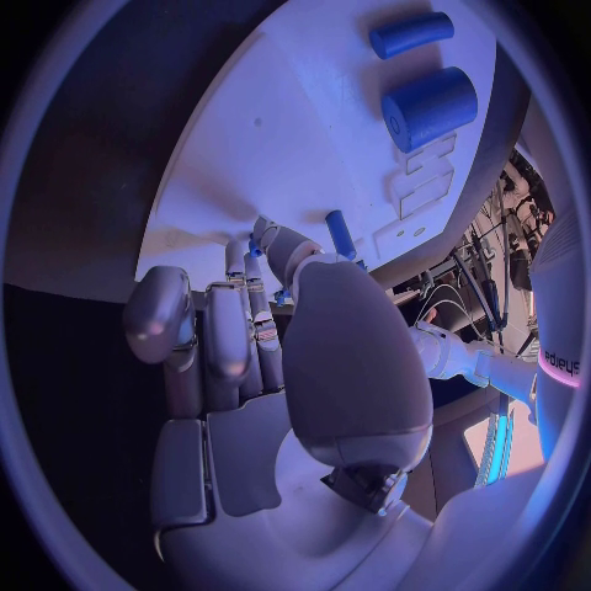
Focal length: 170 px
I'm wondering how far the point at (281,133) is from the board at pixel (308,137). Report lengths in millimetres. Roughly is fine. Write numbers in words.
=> Eighteen millimetres
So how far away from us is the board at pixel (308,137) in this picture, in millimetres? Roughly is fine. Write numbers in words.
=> Eighty-three millimetres
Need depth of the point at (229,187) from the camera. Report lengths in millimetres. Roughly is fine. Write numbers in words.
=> Ninety-five millimetres
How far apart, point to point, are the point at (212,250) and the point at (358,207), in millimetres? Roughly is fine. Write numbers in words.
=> One hundred sixty-one millimetres
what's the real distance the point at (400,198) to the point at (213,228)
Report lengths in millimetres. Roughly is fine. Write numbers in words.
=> One hundred seventy-one millimetres
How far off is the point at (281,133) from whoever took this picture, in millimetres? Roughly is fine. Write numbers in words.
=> Seventy-seven millimetres
